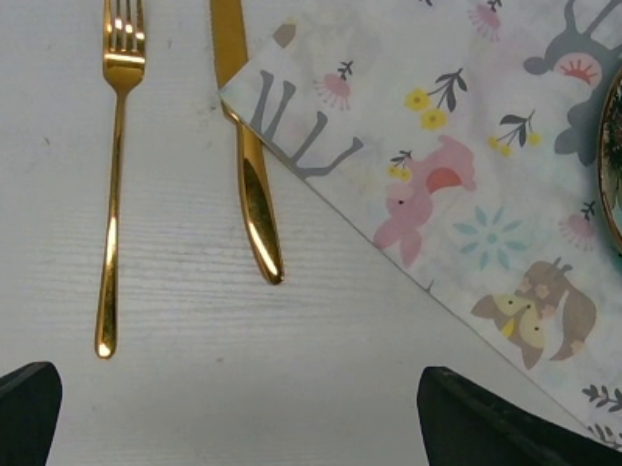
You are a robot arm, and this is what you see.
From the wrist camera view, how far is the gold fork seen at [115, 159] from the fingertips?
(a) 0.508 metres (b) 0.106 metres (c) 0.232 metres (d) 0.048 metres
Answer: (c)
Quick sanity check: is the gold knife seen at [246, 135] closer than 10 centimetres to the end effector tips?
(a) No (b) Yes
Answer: (a)
